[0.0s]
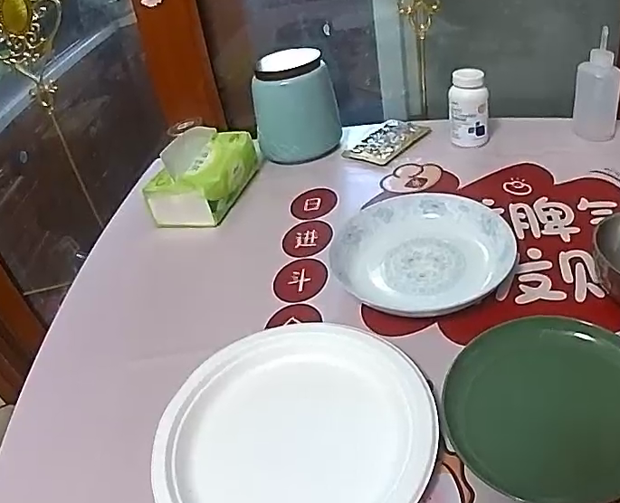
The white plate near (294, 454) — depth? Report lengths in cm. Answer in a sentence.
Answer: The estimated depth of the white plate near (294, 454) from the camera is 40.7 centimeters.
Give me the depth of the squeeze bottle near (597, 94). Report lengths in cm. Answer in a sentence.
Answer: The squeeze bottle near (597, 94) has a depth from the camera of 65.4 centimeters.
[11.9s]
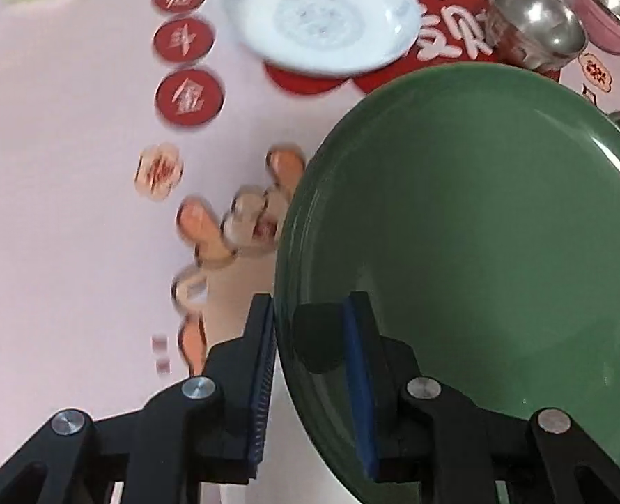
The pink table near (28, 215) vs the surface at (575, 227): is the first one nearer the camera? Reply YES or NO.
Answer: NO.
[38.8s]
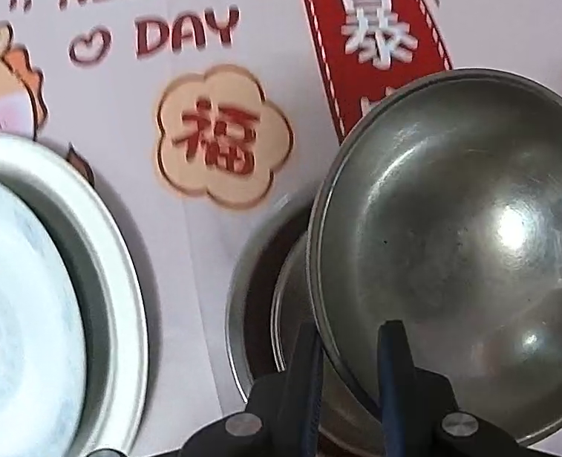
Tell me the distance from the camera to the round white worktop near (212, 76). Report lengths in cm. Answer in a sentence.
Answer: The depth of the round white worktop near (212, 76) is 27.4 centimeters.
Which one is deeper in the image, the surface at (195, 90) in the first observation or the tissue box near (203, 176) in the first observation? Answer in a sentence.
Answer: Between the tissue box near (203, 176) in the first observation and the surface at (195, 90) in the first observation, the one lying at greater depth is the surface at (195, 90) in the first observation.
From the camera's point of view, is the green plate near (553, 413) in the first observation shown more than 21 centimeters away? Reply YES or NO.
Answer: YES.
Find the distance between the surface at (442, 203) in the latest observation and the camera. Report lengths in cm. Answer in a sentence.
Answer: By my estimate, the surface at (442, 203) in the latest observation is 13.9 centimeters from the camera.
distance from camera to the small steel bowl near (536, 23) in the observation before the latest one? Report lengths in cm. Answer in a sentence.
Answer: The small steel bowl near (536, 23) in the observation before the latest one has a depth from the camera of 34.6 centimeters.
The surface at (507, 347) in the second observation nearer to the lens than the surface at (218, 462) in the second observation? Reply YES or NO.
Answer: NO.
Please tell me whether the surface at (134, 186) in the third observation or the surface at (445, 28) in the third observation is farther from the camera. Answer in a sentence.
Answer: As for the surface at (134, 186) in the third observation and the surface at (445, 28) in the third observation, the farther away is the surface at (445, 28) in the third observation.
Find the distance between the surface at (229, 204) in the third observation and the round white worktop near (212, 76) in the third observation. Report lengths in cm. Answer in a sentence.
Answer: Measured in 3D, the distance from the surface at (229, 204) in the third observation to the round white worktop near (212, 76) in the third observation is 8.4 centimeters.
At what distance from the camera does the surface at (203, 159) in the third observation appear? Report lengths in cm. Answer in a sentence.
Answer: The distance from the camera to the surface at (203, 159) in the third observation is 26.2 centimeters.
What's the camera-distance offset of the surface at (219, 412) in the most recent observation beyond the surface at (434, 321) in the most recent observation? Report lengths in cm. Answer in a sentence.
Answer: From the viewpoint, the surface at (219, 412) in the most recent observation is farther than the surface at (434, 321) in the most recent observation by approximately 9.7 centimeters.
